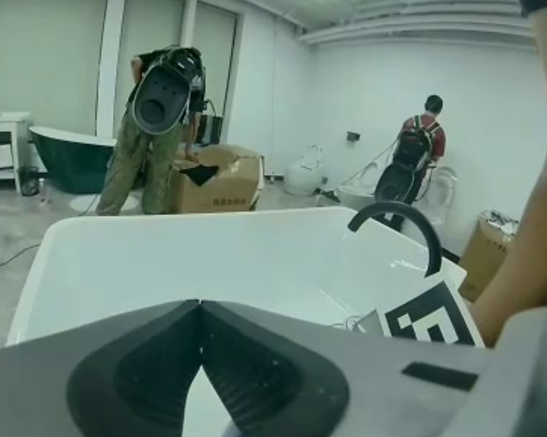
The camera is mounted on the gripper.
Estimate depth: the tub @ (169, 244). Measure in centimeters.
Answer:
Its depth is about 72.2 cm.
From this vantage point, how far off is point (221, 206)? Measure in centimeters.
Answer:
Point (221, 206) sits about 211.0 cm away.
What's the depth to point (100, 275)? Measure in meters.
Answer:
I'd say 0.576 m.
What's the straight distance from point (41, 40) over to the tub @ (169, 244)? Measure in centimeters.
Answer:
It comes to 313.3 cm.
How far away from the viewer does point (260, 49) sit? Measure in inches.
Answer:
Looks like 123.8 in.
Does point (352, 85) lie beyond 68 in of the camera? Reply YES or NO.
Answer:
YES
